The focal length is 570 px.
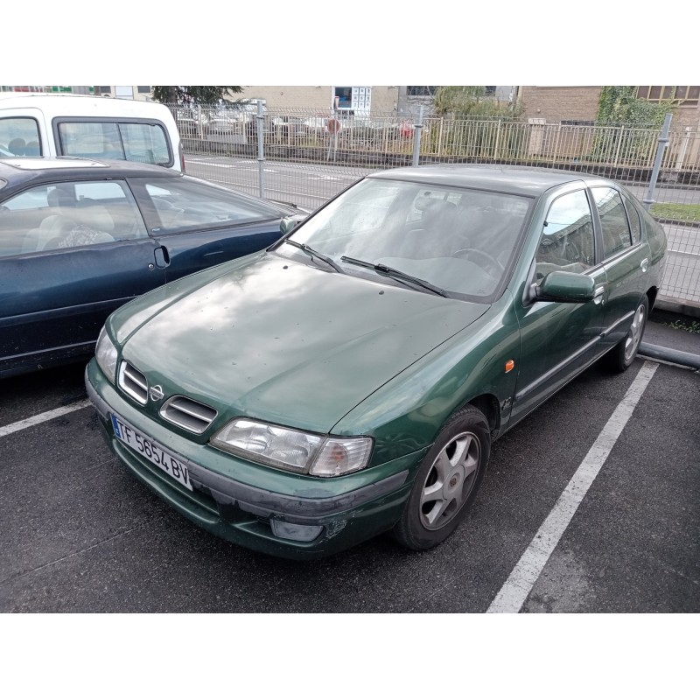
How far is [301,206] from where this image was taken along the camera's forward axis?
8.38 metres

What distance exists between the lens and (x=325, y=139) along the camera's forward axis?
26.0 ft

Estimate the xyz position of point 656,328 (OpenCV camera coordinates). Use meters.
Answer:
(3.12, -0.22, 5.79)

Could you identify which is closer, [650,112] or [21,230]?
[21,230]

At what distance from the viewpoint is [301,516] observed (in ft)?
6.51

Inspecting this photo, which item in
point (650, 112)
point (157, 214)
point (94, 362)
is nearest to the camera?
point (94, 362)

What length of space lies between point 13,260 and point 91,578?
2.04 m

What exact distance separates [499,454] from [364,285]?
1.36 m

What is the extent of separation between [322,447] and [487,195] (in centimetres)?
186

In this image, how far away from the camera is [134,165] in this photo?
4.24m

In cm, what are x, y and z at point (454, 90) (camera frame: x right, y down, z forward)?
(473, -1173, 2573)

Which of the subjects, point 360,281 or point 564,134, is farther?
point 564,134

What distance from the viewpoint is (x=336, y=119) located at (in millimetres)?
7773

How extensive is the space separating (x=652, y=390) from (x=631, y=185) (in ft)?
8.76

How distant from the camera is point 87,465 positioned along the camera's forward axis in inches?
121

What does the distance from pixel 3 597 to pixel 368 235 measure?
7.89 feet

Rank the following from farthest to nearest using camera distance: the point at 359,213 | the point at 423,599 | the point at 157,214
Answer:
the point at 157,214, the point at 359,213, the point at 423,599

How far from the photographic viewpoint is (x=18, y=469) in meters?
3.01

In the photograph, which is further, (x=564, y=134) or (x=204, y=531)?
(x=564, y=134)

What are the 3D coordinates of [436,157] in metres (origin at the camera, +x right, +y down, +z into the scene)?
(1.10, -2.46, 7.28)

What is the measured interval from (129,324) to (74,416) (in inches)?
46.7

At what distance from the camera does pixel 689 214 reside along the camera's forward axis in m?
5.69

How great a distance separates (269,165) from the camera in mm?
8570
